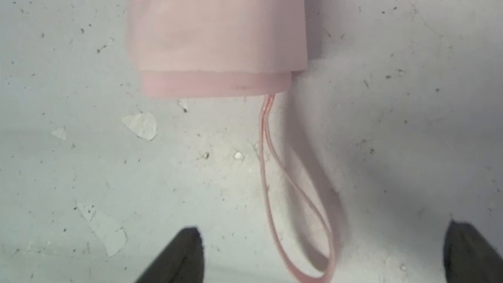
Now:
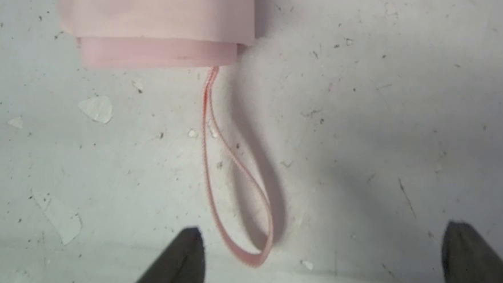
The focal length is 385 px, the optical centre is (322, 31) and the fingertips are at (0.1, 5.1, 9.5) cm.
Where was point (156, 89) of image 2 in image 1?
[201, 109]
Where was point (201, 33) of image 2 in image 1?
[257, 66]
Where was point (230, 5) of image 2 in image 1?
[284, 36]
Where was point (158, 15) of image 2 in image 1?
[214, 48]
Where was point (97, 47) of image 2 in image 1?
[157, 80]
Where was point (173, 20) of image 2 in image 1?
[229, 53]
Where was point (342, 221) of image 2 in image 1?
[391, 250]
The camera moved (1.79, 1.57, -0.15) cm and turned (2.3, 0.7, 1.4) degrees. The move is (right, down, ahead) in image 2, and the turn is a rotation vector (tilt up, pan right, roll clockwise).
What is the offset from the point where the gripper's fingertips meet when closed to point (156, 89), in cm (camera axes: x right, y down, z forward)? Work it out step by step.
In image 1: (201, 109)
Lens distortion: small
Without the rotation = (201, 109) rotated by (-2.3, -0.7, -1.4) degrees = (197, 129)
Disparity in x = 197 - 156 = 41 px
Pixels from centre = 197 - 322 = -125 px
Depth = (focal length × move right - pixels from centre × move ahead) / disparity = (385 × 1.79 - (-125) × (-0.15)) / 41 = (689.15 - 18.75) / 41 = 670.4 / 41 = 16.4 cm
Right of the camera ≈ -7.1 cm
Down from the camera ≈ 2.3 cm
From the fingertips = (right, down, depth) - fingertips = (-7.1, 2.3, 16.4) - (0.1, 5.1, 9.5) = (-7.2, -2.8, 6.9) cm
Is that point where the fingertips would close? no
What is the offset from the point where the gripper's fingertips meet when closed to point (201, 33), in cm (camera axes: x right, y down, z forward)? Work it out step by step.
In image 1: (257, 66)
Lens distortion: small
Without the rotation = (257, 66) rotated by (-2.3, -0.7, -1.4) degrees = (253, 83)
Disparity in x = 253 - 201 = 52 px
Pixels from centre = 253 - 322 = -69 px
Depth = (focal length × move right - pixels from centre × move ahead) / disparity = (385 × 1.79 - (-69) × (-0.15)) / 52 = (689.15 - 10.35) / 52 = 678.8 / 52 = 13.1 cm
Right of the camera = (x - centre x) × depth / focal length = (201 - 322) × 13.1 / 385 = -4.1 cm
Down from the camera = (y - centre y) × depth / focal length = (33 - 31) × 13.1 / 385 = 0.1 cm
From the fingertips = (right, down, depth) - fingertips = (-4.1, 0.1, 13.1) - (0.1, 5.1, 9.5) = (-4.2, -5.0, 3.6) cm
Is that point where the fingertips would close? no
